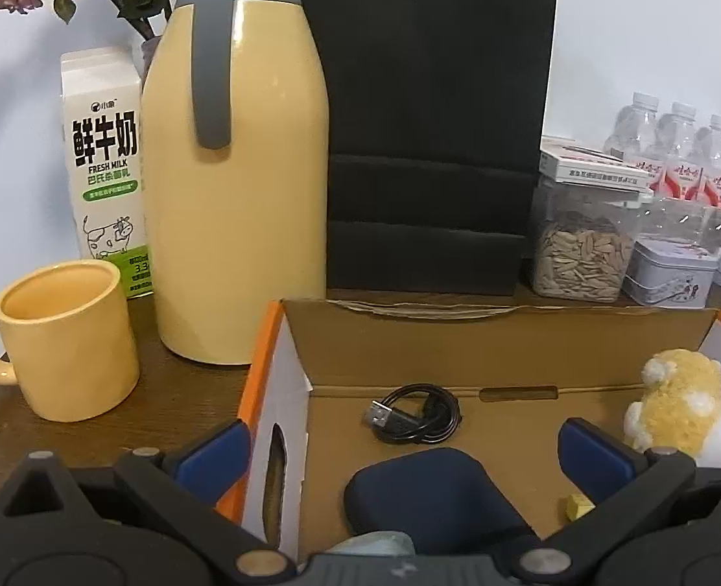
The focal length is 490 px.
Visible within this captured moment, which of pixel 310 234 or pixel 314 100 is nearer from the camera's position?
pixel 314 100

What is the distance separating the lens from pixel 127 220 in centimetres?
39.4

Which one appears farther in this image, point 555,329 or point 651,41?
point 651,41

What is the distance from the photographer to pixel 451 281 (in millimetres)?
464

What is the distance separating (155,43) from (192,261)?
22.6cm

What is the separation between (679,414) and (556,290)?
0.866 ft

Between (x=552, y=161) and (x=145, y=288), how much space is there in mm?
387

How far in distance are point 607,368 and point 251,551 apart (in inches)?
12.44

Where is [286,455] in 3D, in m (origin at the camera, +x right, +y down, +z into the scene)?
(-0.037, 0.078, 0.224)

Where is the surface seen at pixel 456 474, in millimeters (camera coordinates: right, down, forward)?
(45, 86, 215)

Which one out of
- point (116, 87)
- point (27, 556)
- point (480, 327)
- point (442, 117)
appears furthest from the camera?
point (442, 117)

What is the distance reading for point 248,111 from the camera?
0.878 feet

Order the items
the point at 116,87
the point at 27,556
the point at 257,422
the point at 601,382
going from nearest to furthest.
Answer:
the point at 27,556 < the point at 257,422 < the point at 601,382 < the point at 116,87

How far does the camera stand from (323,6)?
14.71 inches

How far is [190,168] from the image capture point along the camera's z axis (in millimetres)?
276

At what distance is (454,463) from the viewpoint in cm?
22.4

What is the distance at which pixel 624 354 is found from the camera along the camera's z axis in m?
0.308

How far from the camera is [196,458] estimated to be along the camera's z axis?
0.107 meters

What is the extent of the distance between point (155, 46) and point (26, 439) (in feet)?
1.097

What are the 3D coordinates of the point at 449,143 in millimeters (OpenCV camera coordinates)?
(78, -134, 414)

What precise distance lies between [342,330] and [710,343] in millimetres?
278

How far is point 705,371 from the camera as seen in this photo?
0.232 metres

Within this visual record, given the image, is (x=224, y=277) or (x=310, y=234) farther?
(x=310, y=234)
